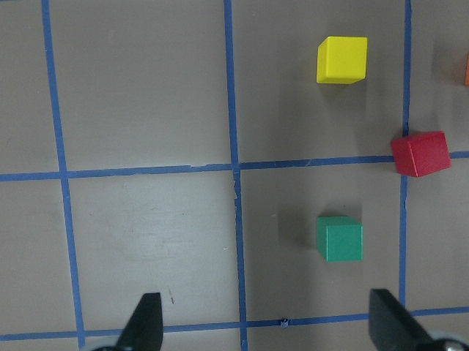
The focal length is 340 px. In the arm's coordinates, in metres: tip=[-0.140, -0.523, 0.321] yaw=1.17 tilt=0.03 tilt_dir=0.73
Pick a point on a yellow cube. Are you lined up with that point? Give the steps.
Yellow cube: at (341, 54)
Where the gripper would land: (239, 190)
Error right in the image ≈ 0.125 m
Error up in the image ≈ 0.176 m
Image right, in the arm's axes = (cos(yaw), sin(yaw)) = (cos(1.17), sin(1.17)) = (0.390, 0.921)
Image up, in the arm's axes = (-sin(yaw), cos(yaw)) = (-0.921, 0.390)
Move = error right × image right + error up × image up = 0.125 × (0.390, 0.921) + 0.176 × (-0.921, 0.390) = (-0.113, 0.184) m
Target = tip + move = (-0.140, -0.523) + (-0.113, 0.184) = (-0.253, -0.339) m
Length of the move = √((-0.113)² + 0.184²) = 0.216 m
Lined up (within 0.02 m)? 0.216 ≥ 0.02, so no
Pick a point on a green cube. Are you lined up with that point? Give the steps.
Green cube: at (339, 234)
Where the gripper would land: (239, 190)
Error right in the image ≈ 0.130 m
Error up in the image ≈ -0.055 m
Image right, in the arm's axes = (cos(yaw), sin(yaw)) = (cos(1.17), sin(1.17)) = (0.390, 0.921)
Image up, in the arm's axes = (-sin(yaw), cos(yaw)) = (-0.921, 0.390)
Move = error right × image right + error up × image up = 0.130 × (0.390, 0.921) + (-0.055) × (-0.921, 0.390) = (0.101, 0.098) m
Target = tip + move = (-0.140, -0.523) + (0.101, 0.098) = (-0.039, -0.425) m
Length of the move = √(0.101² + 0.098²) = 0.141 m
Lined up (within 0.02 m)? 0.141 ≥ 0.02, so no
